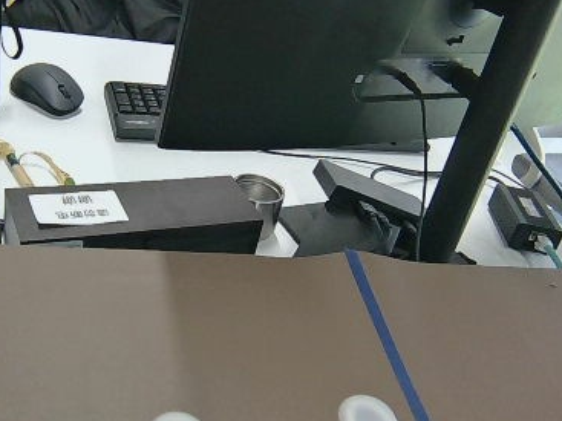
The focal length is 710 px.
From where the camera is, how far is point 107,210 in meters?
0.622

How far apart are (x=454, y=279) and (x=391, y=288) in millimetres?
63

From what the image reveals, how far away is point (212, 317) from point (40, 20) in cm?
101.6

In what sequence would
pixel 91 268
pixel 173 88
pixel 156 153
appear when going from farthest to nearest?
pixel 156 153 > pixel 173 88 > pixel 91 268

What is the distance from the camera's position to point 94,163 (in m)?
0.807

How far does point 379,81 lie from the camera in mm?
657

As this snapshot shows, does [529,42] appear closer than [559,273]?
Yes

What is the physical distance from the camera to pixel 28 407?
0.385 meters

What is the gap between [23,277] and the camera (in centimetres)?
47.0

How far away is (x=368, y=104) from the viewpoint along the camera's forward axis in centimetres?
67.0

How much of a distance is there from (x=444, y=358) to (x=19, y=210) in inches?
14.34

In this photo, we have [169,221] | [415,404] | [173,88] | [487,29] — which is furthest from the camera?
[487,29]

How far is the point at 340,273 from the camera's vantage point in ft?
1.836

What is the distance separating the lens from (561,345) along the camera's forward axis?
0.555 meters

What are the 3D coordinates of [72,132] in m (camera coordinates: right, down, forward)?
(-0.257, -0.097, 0.855)

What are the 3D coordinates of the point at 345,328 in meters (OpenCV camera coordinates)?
(0.045, 0.084, 0.509)

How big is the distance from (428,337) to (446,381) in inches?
1.64

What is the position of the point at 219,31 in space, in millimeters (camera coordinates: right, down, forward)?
(-48, -138, 548)

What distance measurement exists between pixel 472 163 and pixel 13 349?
1.409 ft

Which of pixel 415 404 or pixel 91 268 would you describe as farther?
pixel 91 268

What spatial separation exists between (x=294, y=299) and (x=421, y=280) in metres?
0.116

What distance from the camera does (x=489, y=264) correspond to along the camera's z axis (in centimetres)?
82.9
